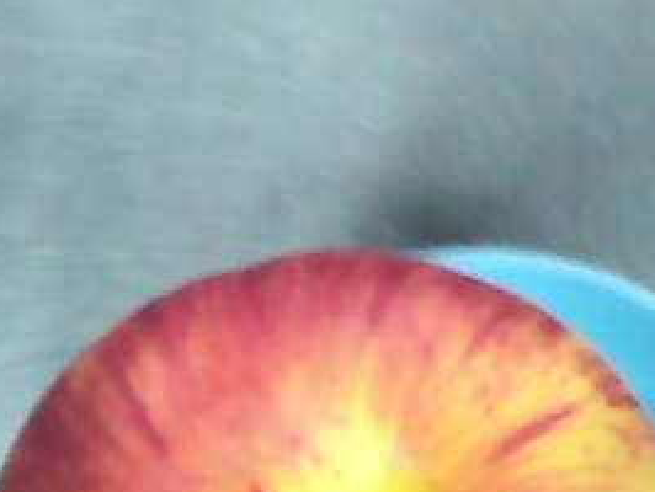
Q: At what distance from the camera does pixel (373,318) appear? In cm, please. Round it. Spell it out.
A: ten centimetres
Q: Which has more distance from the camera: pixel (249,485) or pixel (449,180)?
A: pixel (449,180)
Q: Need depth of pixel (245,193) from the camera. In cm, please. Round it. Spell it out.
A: twenty-six centimetres
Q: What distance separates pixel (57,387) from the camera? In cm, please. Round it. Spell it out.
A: ten centimetres
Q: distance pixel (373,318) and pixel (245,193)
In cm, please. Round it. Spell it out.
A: sixteen centimetres
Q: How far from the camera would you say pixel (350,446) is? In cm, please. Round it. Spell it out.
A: nine centimetres
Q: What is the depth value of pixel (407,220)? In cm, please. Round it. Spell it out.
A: twenty-five centimetres
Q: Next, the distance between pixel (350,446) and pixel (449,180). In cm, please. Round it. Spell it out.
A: seventeen centimetres
